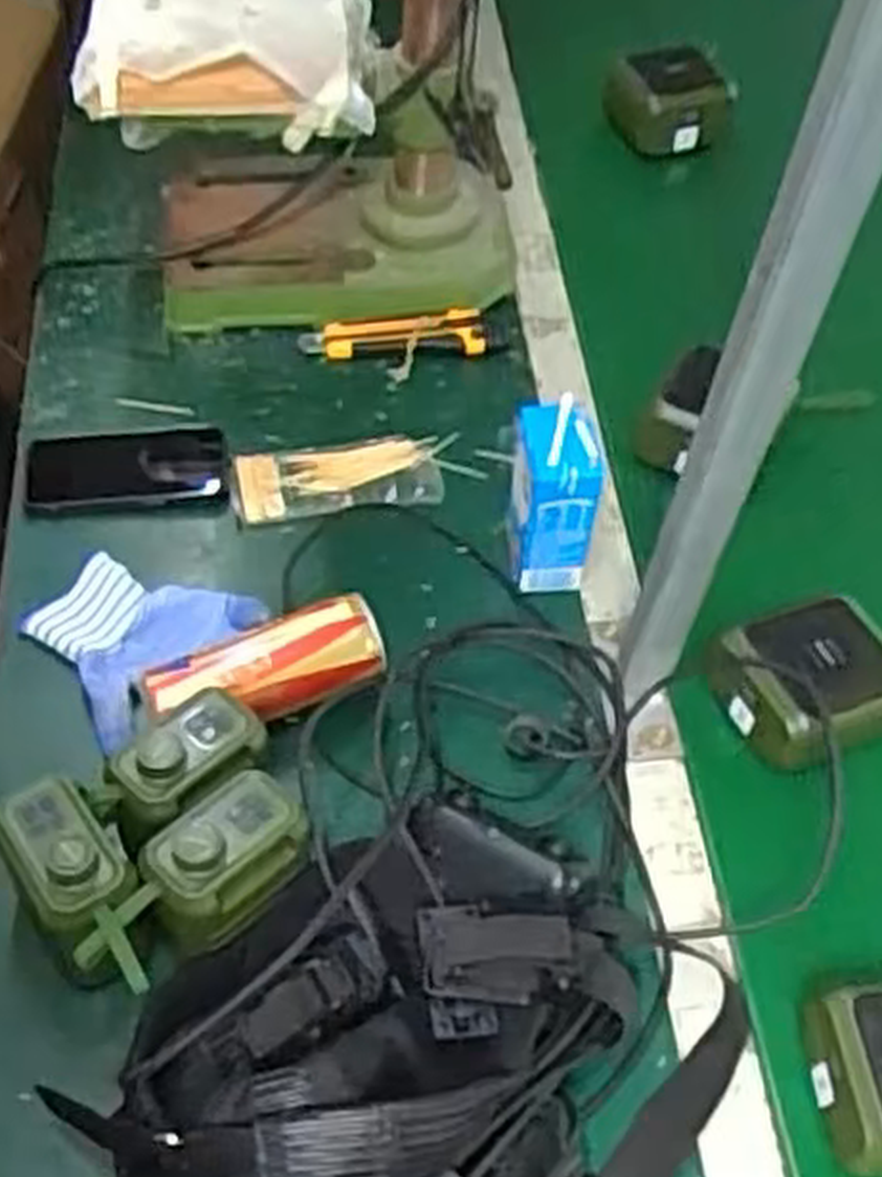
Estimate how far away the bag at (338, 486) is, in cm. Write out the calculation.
Opposite edges: (230, 489), (443, 463)
Physical size across the view ≈ 15.6 cm
Apparent size = sqrt((443 - 230)^2 + (489 - 463)^2) = 215 px
Focal length ≈ 1240 px
Distance from the camera = focal length * physical size / apparent size = 1240 * 15.6 / 215 = 90.0 cm
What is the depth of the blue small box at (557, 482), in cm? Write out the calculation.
Opposite edges: (563, 395), (552, 594)
Physical size across the view ≈ 12.9 cm
Apparent size = sqrt((563 - 552)^2 + (594 - 395)^2) = 199 px
Distance from the camera = focal length * physical size / apparent size = 1240 * 12.9 / 199 = 80.4 cm
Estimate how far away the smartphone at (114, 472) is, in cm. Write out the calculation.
Opposite edges: (25, 480), (229, 464)
Physical size across the view ≈ 15.2 cm
Apparent size = sqrt((229 - 25)^2 + (480 - 464)^2) = 205 px
Distance from the camera = focal length * physical size / apparent size = 1240 * 15.2 / 205 = 91.9 cm
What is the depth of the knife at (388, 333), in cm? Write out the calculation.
Opposite edges: (300, 339), (497, 334)
Physical size across the view ≈ 15.5 cm
Apparent size = sqrt((497 - 300)^2 + (339 - 334)^2) = 197 px
Distance from the camera = focal length * physical size / apparent size = 1240 * 15.5 / 197 = 97.6 cm
